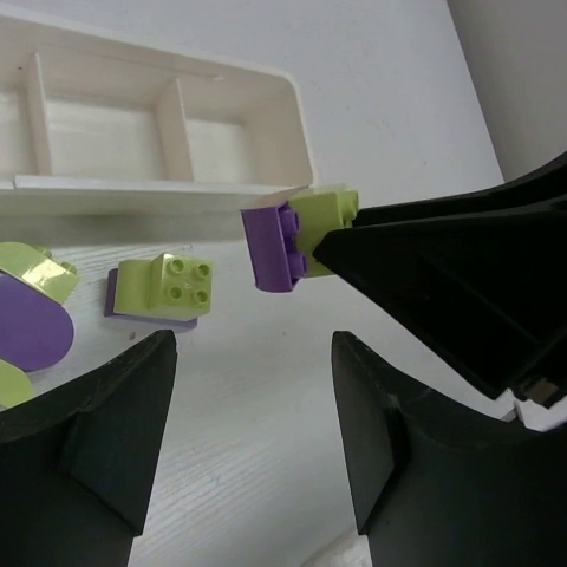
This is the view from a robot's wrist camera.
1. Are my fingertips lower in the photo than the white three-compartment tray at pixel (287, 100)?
Yes.
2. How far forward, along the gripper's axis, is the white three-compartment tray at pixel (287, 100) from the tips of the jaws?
The white three-compartment tray at pixel (287, 100) is 9.7 inches ahead.
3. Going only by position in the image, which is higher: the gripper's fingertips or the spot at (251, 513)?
In the image, the gripper's fingertips appear higher than the spot at (251, 513).
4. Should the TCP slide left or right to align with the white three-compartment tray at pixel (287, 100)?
Right, judging by the image.
